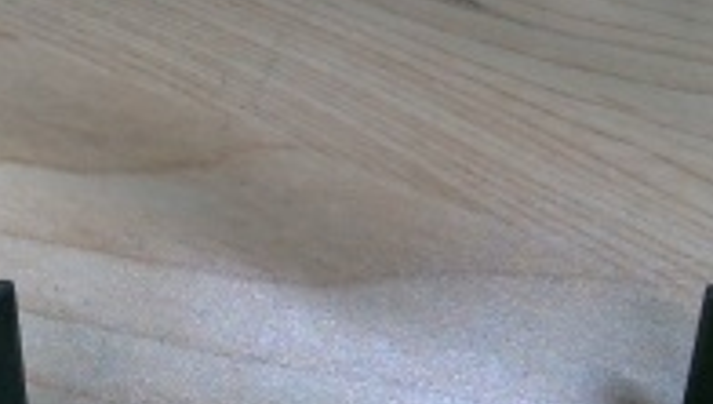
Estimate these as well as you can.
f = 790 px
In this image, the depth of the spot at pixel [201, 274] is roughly 110 mm.
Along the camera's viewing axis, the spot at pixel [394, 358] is 105 mm out.
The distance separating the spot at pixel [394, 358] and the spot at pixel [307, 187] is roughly 30 mm.
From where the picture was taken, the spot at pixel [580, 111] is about 132 mm away.
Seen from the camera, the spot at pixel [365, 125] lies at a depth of 127 mm.
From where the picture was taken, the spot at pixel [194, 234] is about 113 mm away.
